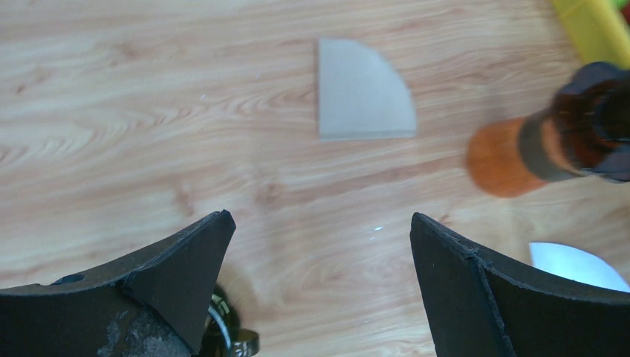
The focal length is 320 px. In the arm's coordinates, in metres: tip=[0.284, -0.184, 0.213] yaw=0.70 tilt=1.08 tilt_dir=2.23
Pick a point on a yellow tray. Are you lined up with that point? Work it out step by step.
Yellow tray: at (591, 18)
Spot straight below the gripper: (302, 232)
Gap right in the picture ≈ 0.330 m
Gap up in the picture ≈ 0.249 m
Picture right, in the arm's axes = (cos(yaw), sin(yaw)) = (cos(0.70), sin(0.70)) = (0.765, 0.644)
Picture up, in the arm's axes = (-sin(yaw), cos(yaw)) = (-0.644, 0.765)
Move = gap right * picture right + gap up * picture up = 0.330 * (0.765, 0.644) + 0.249 * (-0.644, 0.765) = (0.092, 0.403) m
Target = tip + move = (0.284, -0.184) + (0.092, 0.403) = (0.376, 0.219) m
Length of the move = sqrt(0.092^2 + 0.403^2) = 0.413 m
Lined up (within 0.02 m)? 0.413 >= 0.02, so no
